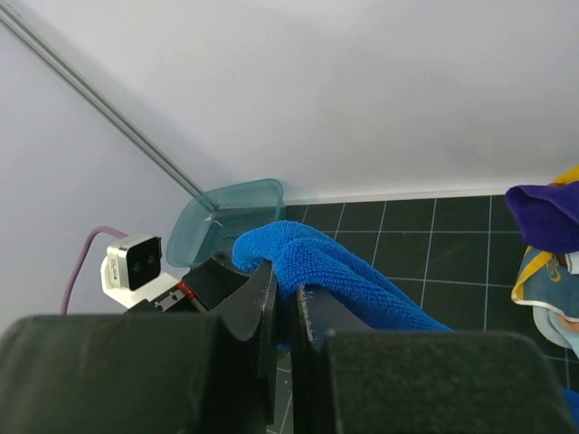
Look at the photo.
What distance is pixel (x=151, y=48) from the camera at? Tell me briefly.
The camera is 68.1 centimetres from pixel (x=151, y=48).
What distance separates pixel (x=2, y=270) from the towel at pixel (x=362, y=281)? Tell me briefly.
That's roughly 84.4 centimetres.
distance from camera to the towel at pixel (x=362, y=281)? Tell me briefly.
It's about 11.5 centimetres away.
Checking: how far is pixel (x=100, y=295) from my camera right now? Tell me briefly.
Pixel (x=100, y=295) sits about 86.3 centimetres away.
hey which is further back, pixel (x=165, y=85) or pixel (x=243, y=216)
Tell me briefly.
pixel (x=243, y=216)
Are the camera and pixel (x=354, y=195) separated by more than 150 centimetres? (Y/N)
N
